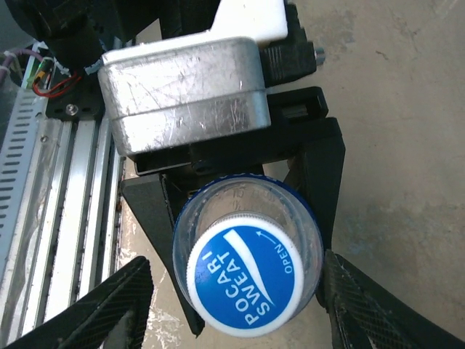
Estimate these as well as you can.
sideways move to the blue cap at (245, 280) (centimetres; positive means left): -0.2
